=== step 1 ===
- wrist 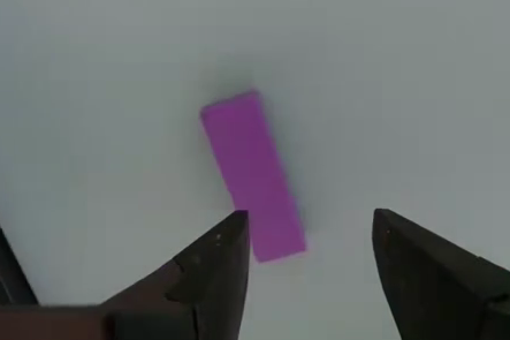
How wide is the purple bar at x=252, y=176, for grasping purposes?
I'd say 2.5 centimeters.
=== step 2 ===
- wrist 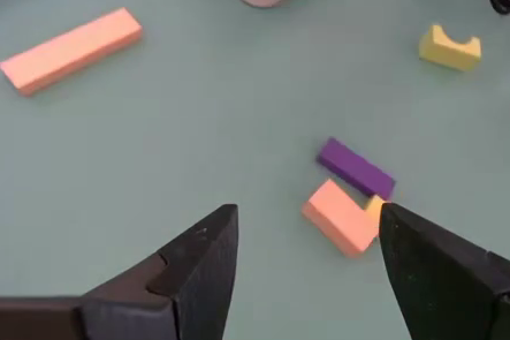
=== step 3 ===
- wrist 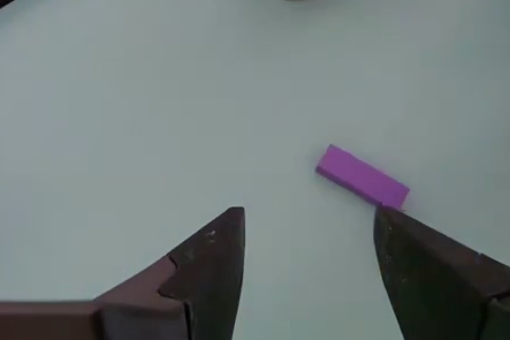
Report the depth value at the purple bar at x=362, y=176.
That's 30.9 centimeters.
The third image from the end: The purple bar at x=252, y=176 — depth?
That's 15.6 centimeters.
